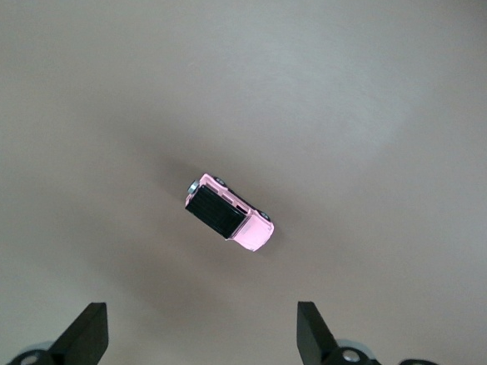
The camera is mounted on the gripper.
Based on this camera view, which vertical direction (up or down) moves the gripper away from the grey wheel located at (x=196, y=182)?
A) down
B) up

A) down

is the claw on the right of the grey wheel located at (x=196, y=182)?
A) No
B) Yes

B) Yes

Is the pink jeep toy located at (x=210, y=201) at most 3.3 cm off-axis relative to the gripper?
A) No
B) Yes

B) Yes

